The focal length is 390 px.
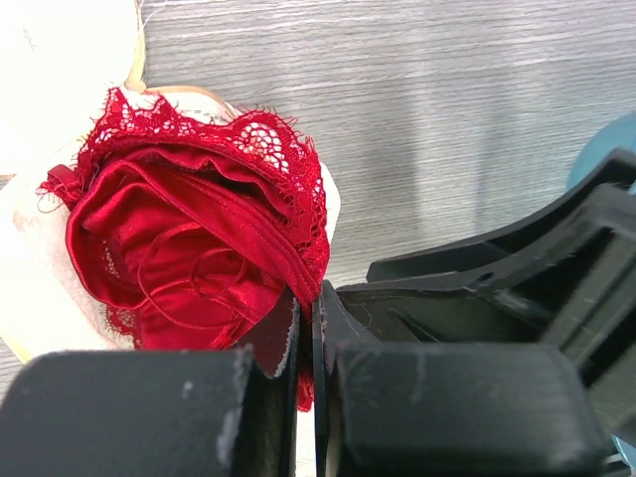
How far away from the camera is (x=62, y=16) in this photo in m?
0.204

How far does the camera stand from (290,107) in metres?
0.231

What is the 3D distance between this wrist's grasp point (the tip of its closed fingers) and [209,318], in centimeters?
4.5

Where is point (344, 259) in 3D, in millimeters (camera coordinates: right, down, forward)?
(16, 12, 250)

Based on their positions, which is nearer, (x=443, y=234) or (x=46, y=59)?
(x=46, y=59)

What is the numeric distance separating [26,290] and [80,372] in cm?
15.8

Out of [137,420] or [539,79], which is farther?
[539,79]

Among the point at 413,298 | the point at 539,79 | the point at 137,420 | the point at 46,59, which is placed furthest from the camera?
the point at 539,79

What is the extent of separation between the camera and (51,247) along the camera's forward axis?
0.155 m

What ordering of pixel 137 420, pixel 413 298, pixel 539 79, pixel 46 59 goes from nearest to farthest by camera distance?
1. pixel 137 420
2. pixel 413 298
3. pixel 46 59
4. pixel 539 79

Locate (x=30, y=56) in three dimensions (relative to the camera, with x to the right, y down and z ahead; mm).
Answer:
(-153, -98, 205)

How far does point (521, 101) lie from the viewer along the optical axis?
25.5cm

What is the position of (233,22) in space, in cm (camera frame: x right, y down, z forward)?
(-4.9, -12.3, 21.9)

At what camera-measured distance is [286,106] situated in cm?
23.0

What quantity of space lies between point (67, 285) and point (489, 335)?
161mm

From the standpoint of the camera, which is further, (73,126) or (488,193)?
(488,193)

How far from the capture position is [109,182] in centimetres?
14.7

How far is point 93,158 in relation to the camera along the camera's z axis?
148 millimetres

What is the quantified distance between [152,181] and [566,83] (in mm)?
268

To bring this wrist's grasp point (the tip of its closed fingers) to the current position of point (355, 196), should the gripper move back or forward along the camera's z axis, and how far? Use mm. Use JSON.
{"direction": "forward", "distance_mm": 96}

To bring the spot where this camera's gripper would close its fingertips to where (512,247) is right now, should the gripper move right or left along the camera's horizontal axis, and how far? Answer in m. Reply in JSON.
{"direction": "right", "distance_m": 0.079}

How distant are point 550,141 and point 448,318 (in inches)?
7.63

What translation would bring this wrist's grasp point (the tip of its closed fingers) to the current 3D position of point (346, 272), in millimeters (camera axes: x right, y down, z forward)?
(21, 2, 102)

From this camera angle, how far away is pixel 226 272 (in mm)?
156

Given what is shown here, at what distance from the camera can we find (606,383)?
100 mm

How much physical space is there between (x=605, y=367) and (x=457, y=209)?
0.561 ft

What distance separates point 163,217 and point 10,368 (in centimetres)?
16.2
